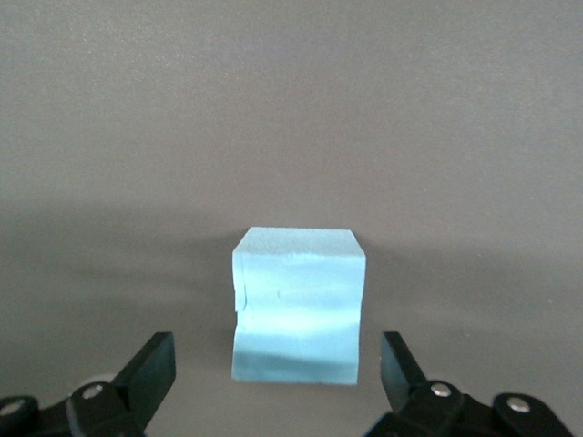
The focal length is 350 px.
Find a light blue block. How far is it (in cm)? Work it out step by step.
Location: (298, 278)
Opposite edges: (235, 303), (359, 307)
Size in pixels = √((359 - 235)² + (307 - 303)²) = 124 px
Actual size ≈ 5.6 cm
Distance = focal length · actual size / size in pixels = 350 · 5.6 / 124 = 15.8 cm
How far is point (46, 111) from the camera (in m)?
0.196
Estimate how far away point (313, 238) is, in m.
0.186
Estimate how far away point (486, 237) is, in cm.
21.0
